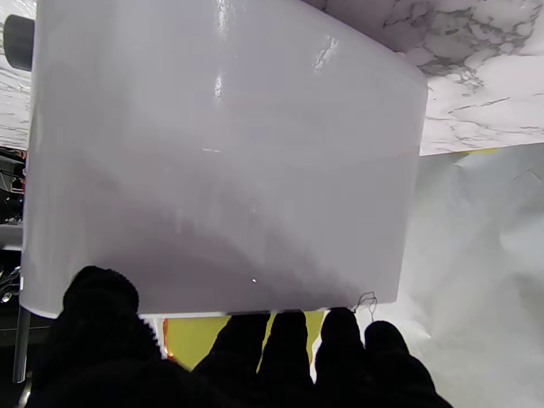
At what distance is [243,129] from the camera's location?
12.1cm

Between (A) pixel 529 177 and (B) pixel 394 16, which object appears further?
(A) pixel 529 177

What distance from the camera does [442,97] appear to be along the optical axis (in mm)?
266

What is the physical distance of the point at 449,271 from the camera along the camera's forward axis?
678 mm

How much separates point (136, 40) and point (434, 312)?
775 millimetres

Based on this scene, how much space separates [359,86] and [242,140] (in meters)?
0.068

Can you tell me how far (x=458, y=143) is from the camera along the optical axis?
14.84 inches

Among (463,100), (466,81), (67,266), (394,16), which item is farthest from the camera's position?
(463,100)

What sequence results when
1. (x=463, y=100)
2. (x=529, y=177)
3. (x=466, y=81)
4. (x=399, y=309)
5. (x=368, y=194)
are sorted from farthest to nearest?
(x=399, y=309), (x=529, y=177), (x=463, y=100), (x=466, y=81), (x=368, y=194)

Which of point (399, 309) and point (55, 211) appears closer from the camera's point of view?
point (55, 211)

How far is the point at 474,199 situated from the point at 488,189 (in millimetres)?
33

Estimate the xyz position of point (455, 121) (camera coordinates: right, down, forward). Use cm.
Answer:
(18.7, -8.4, 31.5)

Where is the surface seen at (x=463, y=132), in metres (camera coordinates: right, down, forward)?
(0.214, -0.079, 0.344)

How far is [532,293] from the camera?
1.848 feet

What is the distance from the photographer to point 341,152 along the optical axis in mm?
146

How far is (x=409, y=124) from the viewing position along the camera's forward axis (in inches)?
6.82

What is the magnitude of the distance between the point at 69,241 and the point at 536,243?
755 mm

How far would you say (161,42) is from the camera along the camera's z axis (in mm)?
107

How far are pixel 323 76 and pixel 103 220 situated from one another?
105mm

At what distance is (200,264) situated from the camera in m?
0.116

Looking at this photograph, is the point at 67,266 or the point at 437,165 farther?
the point at 437,165

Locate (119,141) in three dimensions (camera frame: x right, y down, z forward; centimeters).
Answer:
(-5.0, -2.0, 10.3)

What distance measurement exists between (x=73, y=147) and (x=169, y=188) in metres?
0.031
